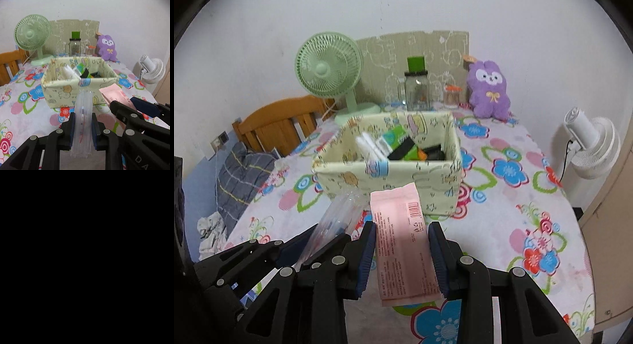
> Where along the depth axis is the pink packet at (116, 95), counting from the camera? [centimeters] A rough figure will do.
13 cm
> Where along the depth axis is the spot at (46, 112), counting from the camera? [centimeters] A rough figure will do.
23 cm
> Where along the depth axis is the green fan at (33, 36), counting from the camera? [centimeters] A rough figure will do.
33 cm
